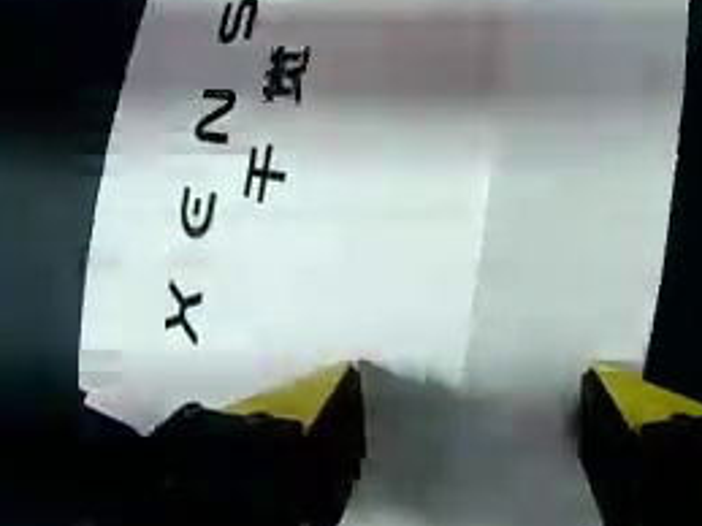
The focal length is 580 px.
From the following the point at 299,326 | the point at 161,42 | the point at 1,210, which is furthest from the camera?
the point at 1,210

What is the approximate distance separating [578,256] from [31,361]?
24.2 cm

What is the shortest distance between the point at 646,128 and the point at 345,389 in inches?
3.36

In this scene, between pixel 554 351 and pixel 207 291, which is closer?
pixel 554 351

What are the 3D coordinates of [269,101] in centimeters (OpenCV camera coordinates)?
(-2.2, -4.0, 14.1)

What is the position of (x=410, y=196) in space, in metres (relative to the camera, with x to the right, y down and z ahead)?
(0.012, -0.014, 0.118)

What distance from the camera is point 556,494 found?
11.8 cm

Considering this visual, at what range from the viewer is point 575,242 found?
112 mm

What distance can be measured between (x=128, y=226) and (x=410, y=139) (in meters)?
0.11

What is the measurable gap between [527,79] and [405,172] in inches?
1.25

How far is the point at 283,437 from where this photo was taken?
3.38 inches

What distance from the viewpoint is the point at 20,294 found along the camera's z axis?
23.9cm

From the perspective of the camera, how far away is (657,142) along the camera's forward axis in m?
0.11

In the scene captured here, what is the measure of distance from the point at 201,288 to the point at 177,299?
1.2 cm

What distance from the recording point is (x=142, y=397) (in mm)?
175

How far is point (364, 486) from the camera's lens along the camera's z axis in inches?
5.02

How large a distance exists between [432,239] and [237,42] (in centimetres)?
8.1

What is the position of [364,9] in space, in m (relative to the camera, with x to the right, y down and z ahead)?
(0.002, -0.058, 0.123)

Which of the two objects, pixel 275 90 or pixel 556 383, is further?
pixel 275 90

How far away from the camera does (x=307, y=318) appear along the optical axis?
5.32 inches

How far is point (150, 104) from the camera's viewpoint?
0.17 meters

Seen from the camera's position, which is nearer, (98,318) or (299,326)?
(299,326)

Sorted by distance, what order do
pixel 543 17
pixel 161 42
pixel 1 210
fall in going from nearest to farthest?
pixel 543 17 → pixel 161 42 → pixel 1 210
